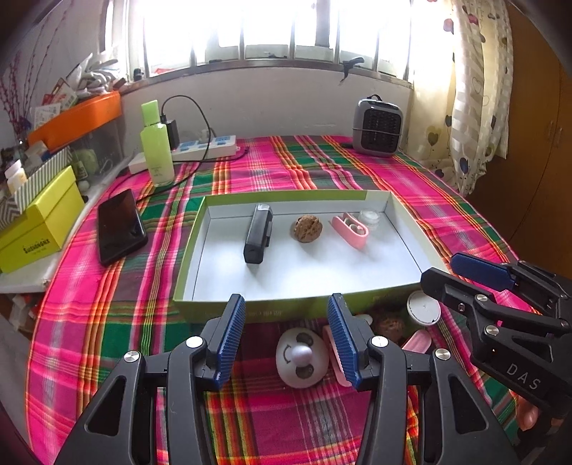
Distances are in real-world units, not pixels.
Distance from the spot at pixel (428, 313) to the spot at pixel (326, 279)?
99 millimeters.

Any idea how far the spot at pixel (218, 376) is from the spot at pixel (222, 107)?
641 millimeters.

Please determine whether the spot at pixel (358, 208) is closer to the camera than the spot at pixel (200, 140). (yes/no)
Yes.

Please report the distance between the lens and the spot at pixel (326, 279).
204 millimeters.

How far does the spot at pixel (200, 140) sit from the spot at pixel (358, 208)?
370 millimeters.

